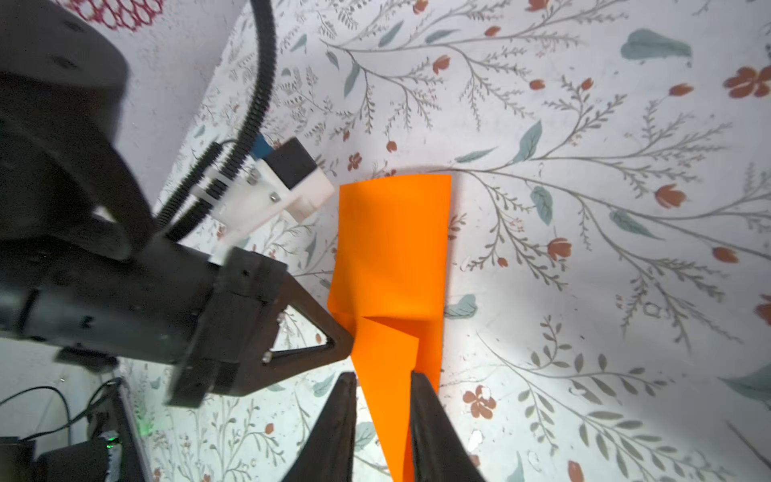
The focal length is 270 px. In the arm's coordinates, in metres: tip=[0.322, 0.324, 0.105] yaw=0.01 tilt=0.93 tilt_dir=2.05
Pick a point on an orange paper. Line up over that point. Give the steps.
Orange paper: at (386, 293)
Where the gripper would land: (456, 364)
Offset right in the image ≈ -0.047 m
Offset up in the image ≈ 0.042 m
Image right, in the arm's axes = (cos(yaw), sin(yaw)) = (cos(0.01), sin(0.01)) = (1.000, 0.010)
Image up, in the arm's axes = (-sin(yaw), cos(yaw)) = (-0.010, 1.000)
Move = offset right × image right + offset up × image up = -0.047 × (1.000, 0.010) + 0.042 × (-0.010, 1.000) = (-0.047, 0.042) m
Target = tip + move = (0.322, 0.324) + (-0.047, 0.042) = (0.275, 0.366) m
Distance to move = √((-0.047)² + 0.042²) = 0.063 m
Lined up already (within 0.02 m)? 0.063 ≥ 0.02, so no
